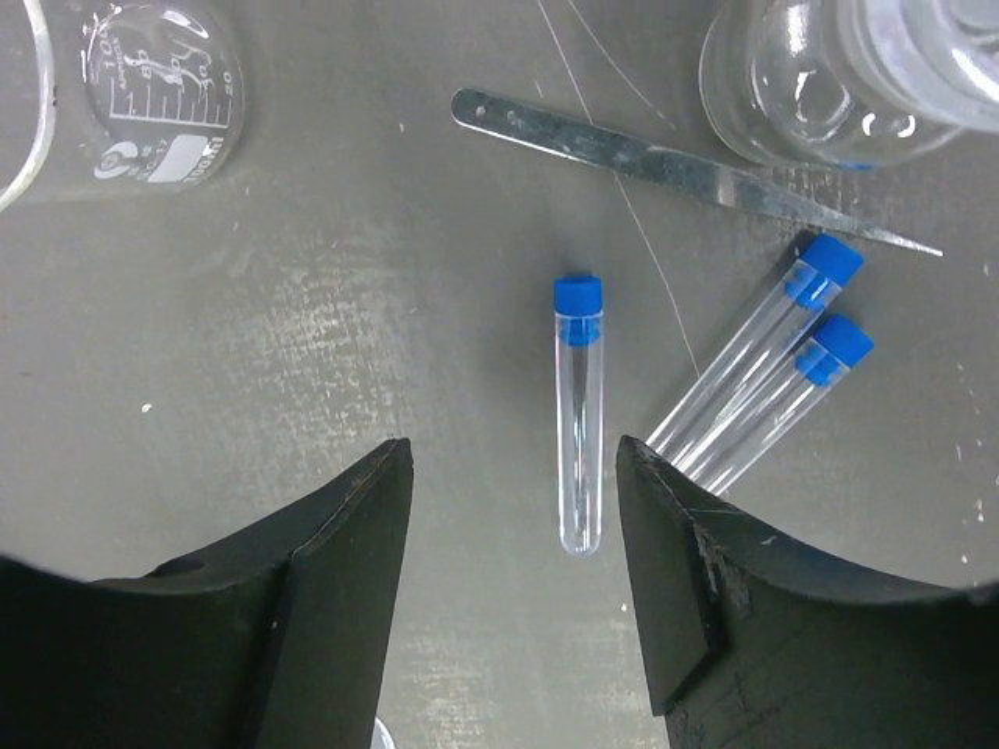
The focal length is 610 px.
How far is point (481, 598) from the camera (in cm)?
20.6
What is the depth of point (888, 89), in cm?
7.6
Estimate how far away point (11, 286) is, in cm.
19.1
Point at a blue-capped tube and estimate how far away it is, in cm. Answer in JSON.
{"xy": [578, 292], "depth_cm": 15.9}
